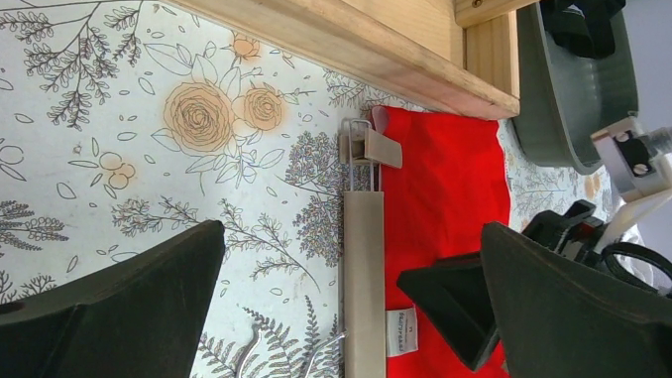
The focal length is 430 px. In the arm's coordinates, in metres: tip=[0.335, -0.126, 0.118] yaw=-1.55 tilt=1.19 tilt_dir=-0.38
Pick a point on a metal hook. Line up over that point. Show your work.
Metal hook: pixel (256, 328)
Where the gripper would land: (207, 233)
Error right in the picture ≈ 0.032 m
Error up in the picture ≈ -0.054 m
Picture right, in the arm's axes = (cos(yaw), sin(yaw)) = (cos(-1.55), sin(-1.55)) = (0.021, -1.000)
Picture up, in the arm's axes = (-sin(yaw), cos(yaw)) = (1.000, 0.021)
Move = error right × picture right + error up × picture up = 0.032 × (0.021, -1.000) + (-0.054) × (1.000, 0.021) = (-0.053, -0.033) m
New position = tip + move = (0.335, -0.126) + (-0.053, -0.033) = (0.282, -0.159) m
Length of the move = √((-0.053)² + (-0.033)²) = 0.062 m
Lined up before the move (within 0.02 m)? 0.062 ≥ 0.02, so no
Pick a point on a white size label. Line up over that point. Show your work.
White size label: pixel (401, 322)
Where the gripper would land: (207, 233)
Error right in the picture ≈ 0.148 m
Error up in the picture ≈ -0.064 m
Picture right, in the arm's axes = (cos(yaw), sin(yaw)) = (cos(-1.55), sin(-1.55)) = (0.021, -1.000)
Picture up, in the arm's axes = (-sin(yaw), cos(yaw)) = (1.000, 0.021)
Move = error right × picture right + error up × picture up = 0.148 × (0.021, -1.000) + (-0.064) × (1.000, 0.021) = (-0.061, -0.149) m
New position = tip + move = (0.335, -0.126) + (-0.061, -0.149) = (0.274, -0.275) m
Length of the move = √((-0.061)² + (-0.149)²) = 0.161 m
Lined up before the move (within 0.02 m)? 0.161 ≥ 0.02, so no
